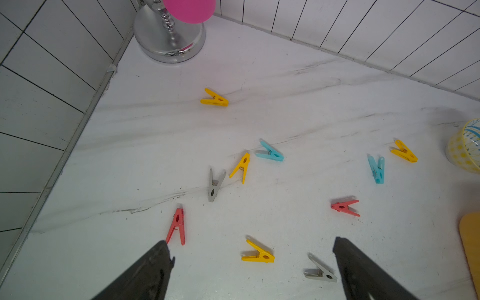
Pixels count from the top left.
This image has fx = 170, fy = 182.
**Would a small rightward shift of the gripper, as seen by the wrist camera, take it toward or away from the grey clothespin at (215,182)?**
away from

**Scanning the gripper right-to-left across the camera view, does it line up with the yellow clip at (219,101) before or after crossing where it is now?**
after

